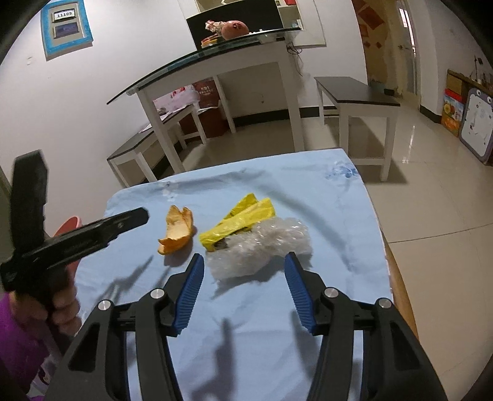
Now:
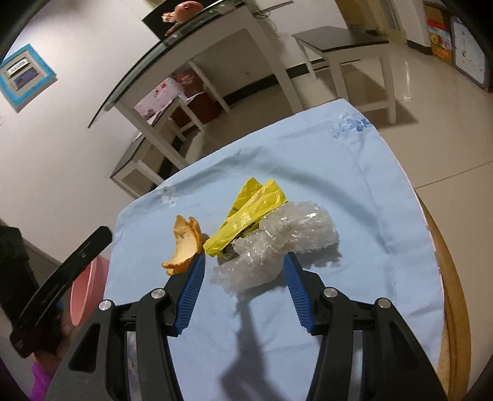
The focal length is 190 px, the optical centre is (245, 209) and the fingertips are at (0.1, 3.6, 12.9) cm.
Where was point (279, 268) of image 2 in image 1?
[261, 264]
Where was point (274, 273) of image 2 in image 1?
[256, 267]
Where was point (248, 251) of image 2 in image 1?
[240, 243]
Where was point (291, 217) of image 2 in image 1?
[279, 226]
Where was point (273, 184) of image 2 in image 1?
[268, 202]
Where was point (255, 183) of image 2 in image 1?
[253, 198]
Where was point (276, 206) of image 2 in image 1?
[267, 218]
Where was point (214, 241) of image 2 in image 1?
[210, 234]
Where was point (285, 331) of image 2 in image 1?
[256, 319]
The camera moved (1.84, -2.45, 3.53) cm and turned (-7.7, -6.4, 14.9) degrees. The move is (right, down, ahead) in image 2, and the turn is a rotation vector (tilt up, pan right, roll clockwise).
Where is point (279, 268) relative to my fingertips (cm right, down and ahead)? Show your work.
Same point in image 1: (261, 264)
Lens distortion: small
With the camera's turn undone = (261, 264) rotated by (7.7, 6.4, -14.9) degrees = (292, 230)
Parallax in y = 230 - 268 = -38 px
Pixels from centre = 230 - 209 = 21 px
Depth = (focal length * move down - pixels from centre * move ahead) / parallax = (190 * (-2.45) - 21 * 3.53) / (-38) = (-465.5 - 74.13) / (-38) = -539.63 / (-38) = 14.2 cm
Right of the camera ≈ 2.6 cm
Down from the camera ≈ 4.6 cm
From the fingertips = (right, down, depth) - fingertips = (2.6, 4.6, 14.2) - (0.1, 3.6, 12.9) = (2.5, 1.0, 1.3) cm
Between the fingers? maybe
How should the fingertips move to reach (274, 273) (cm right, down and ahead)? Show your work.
Same point in image 1: (256, 267)
Lens distortion: small
With the camera's turn undone = (256, 267) rotated by (7.7, 6.4, -14.9) degrees = (288, 234)
Parallax in y = 234 - 273 = -39 px
Pixels from centre = 234 - 209 = 25 px
Depth = (focal length * move down - pixels from centre * move ahead) / parallax = (190 * (-2.45) - 25 * 3.53) / (-39) = (-465.5 - 88.25) / (-39) = -553.75 / (-39) = 14.2 cm
Right of the camera ≈ 2.3 cm
Down from the camera ≈ 5.0 cm
From the fingertips = (right, down, depth) - fingertips = (2.3, 5.0, 14.2) - (0.1, 3.6, 12.9) = (2.2, 1.4, 1.3) cm
Between the fingers? maybe
